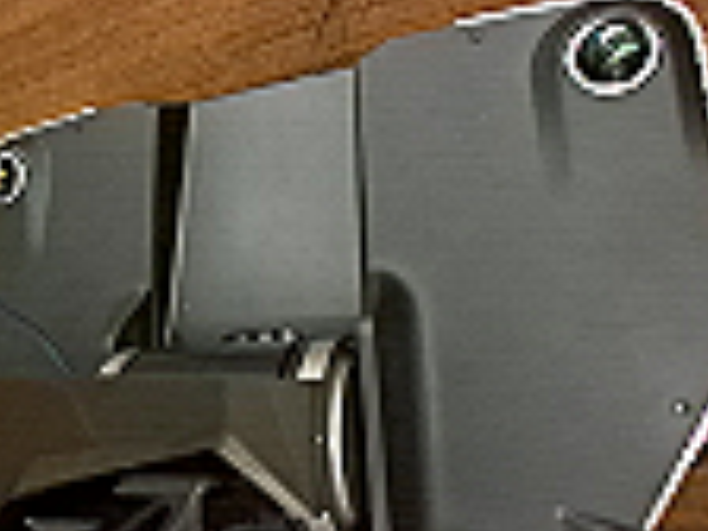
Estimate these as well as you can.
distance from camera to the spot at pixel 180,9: 30.4 inches
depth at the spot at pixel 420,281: 16.2 inches
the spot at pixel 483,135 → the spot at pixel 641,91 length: 4.0 inches
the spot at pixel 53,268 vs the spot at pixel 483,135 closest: the spot at pixel 483,135
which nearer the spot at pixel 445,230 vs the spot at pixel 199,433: the spot at pixel 199,433
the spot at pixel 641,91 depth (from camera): 15.8 inches
